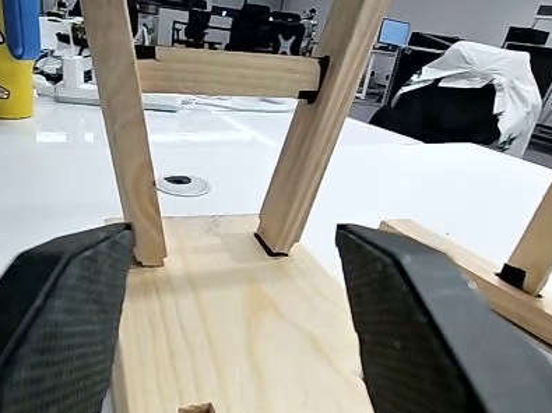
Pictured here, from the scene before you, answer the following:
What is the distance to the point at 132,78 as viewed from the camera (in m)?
0.206

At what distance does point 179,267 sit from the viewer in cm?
24.9

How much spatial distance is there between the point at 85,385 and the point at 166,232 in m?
0.218

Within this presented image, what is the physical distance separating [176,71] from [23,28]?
0.431 metres

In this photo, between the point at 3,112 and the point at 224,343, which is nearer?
the point at 224,343

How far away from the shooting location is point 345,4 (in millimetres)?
261

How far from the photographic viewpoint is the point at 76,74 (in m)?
0.731

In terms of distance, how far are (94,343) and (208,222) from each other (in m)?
0.237

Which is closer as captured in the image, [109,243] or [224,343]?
[109,243]

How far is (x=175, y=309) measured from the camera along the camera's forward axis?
21.4 centimetres

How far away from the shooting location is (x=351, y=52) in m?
0.256

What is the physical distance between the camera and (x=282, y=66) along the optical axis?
0.251 metres

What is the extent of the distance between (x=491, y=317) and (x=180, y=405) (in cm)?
13.2

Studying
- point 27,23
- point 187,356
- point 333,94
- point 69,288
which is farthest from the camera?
point 27,23

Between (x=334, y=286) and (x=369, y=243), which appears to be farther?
(x=334, y=286)

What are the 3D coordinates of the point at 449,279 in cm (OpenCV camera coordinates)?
(2.8, 1.2, 7.2)

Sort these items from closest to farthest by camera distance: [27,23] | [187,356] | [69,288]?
[69,288]
[187,356]
[27,23]

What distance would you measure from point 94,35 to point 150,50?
0.031m

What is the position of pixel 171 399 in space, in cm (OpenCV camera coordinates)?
(-4.1, 7.6, 16.3)

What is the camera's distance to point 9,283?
0.203ft

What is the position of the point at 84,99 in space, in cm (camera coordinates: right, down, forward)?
(-34.5, -19.3, 73.1)

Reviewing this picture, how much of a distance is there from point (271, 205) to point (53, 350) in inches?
9.23

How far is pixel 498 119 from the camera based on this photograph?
1.726 metres
